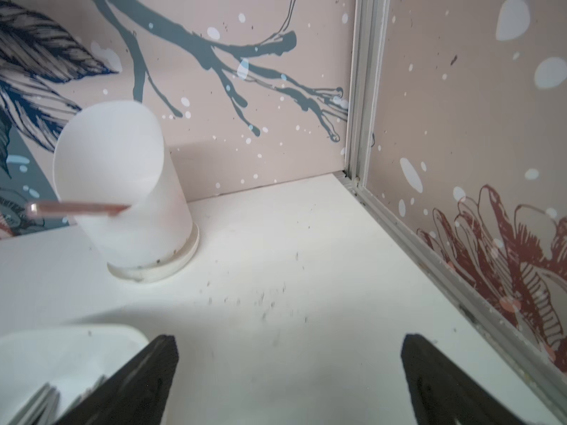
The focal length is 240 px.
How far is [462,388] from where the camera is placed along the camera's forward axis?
0.215 feet

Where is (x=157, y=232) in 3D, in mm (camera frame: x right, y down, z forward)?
(-151, 22, 286)

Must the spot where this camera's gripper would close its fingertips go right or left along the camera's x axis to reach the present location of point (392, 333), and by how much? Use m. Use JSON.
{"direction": "right", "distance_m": 0.110}

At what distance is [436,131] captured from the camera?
336 millimetres

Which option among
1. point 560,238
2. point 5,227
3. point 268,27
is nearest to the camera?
point 560,238

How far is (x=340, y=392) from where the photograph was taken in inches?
8.03

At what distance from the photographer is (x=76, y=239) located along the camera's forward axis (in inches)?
15.00

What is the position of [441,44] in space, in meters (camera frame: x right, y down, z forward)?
(0.204, -0.202, 0.305)

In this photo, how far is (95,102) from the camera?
0.393m

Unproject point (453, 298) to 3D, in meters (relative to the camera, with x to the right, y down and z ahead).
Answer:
(0.212, 0.100, 0.295)

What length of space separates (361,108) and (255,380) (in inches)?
18.16

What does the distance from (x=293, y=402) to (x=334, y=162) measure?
1.511ft

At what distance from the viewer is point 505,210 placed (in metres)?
0.271

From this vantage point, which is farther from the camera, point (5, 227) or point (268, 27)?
point (5, 227)

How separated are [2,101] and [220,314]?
0.454 metres

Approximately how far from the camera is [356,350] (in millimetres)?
231

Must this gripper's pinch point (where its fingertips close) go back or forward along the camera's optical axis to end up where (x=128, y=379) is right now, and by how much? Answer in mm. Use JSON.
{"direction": "back", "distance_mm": 24}

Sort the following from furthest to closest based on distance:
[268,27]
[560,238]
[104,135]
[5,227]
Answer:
[5,227]
[268,27]
[104,135]
[560,238]

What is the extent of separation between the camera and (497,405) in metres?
0.060

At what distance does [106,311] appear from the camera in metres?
0.276

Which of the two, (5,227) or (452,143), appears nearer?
(452,143)

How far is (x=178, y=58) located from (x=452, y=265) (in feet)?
1.718

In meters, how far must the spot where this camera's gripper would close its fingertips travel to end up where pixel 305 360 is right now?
0.154

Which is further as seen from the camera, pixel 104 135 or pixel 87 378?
pixel 104 135

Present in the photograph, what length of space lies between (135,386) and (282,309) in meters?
0.207

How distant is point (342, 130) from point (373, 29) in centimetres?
17.6

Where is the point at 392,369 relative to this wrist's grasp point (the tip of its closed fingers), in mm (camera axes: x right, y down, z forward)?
(98, 83, 121)
